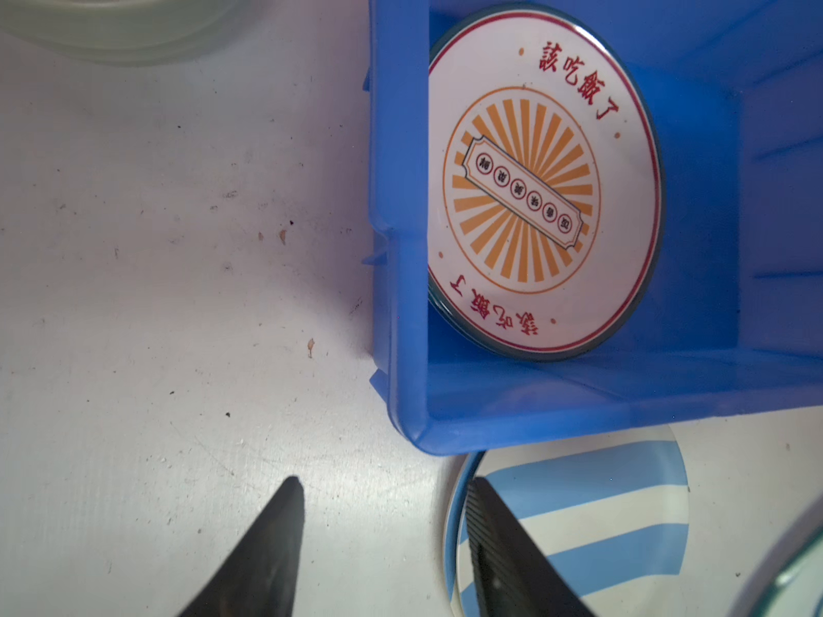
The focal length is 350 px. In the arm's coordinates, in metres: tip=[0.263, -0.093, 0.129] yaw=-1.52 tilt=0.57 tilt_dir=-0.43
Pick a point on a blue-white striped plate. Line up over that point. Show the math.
Blue-white striped plate: at (593, 493)
Spot straight below the gripper: (323, 401)
Offset right in the image ≈ 0.197 m
Offset up in the image ≈ -0.076 m
Image right, in the arm's axes = (cos(yaw), sin(yaw)) = (cos(-1.52), sin(-1.52)) = (0.051, -0.999)
Image up, in the arm's axes = (-sin(yaw), cos(yaw)) = (0.999, 0.051)
Move = offset right · image right + offset up · image up = 0.197 · (0.051, -0.999) + (-0.076) · (0.999, 0.051) = (-0.066, -0.201) m
New position = tip + move = (0.263, -0.093) + (-0.066, -0.201) = (0.197, -0.294) m
Length of the move = √((-0.066)² + (-0.201)²) = 0.212 m
Lined up before the move (within 0.02 m)? 0.212 ≥ 0.02, so no
